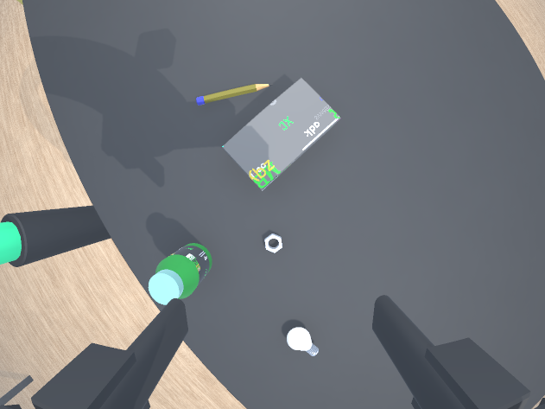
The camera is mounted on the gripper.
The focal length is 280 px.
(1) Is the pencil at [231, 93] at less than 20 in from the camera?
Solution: yep
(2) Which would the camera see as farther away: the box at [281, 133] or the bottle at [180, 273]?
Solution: box
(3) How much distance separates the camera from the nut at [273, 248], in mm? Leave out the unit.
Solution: 325
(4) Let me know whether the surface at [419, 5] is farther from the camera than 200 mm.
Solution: yep
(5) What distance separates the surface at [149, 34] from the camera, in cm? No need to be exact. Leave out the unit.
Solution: 32
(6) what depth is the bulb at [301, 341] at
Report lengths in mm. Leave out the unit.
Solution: 308
